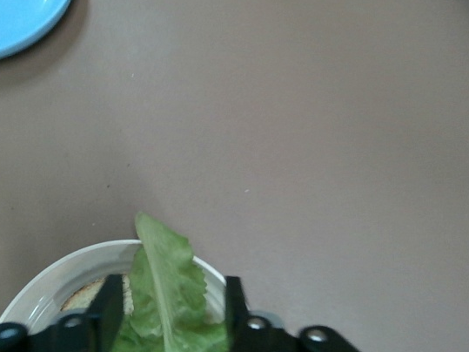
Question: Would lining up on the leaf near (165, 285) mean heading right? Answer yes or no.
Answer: No.

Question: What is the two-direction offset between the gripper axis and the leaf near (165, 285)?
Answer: 0.4 inches to the left and 1.0 inches down.

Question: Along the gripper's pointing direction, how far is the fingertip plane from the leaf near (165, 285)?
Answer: ~2.5 inches.

